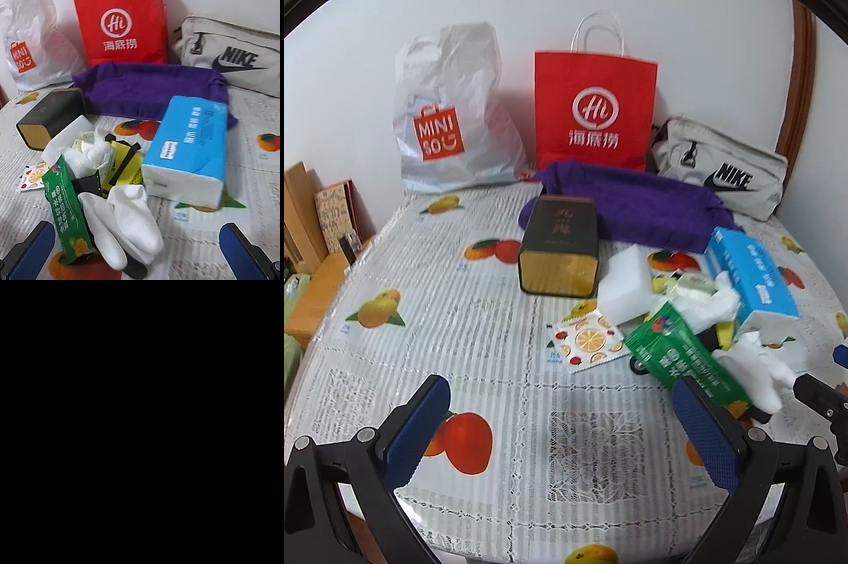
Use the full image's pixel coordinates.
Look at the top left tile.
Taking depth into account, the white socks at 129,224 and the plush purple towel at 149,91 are 0.338 m apart.
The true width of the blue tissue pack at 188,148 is 0.084 m.
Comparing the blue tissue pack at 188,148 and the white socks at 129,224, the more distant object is the blue tissue pack.
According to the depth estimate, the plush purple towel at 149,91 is 0.419 m from the camera.
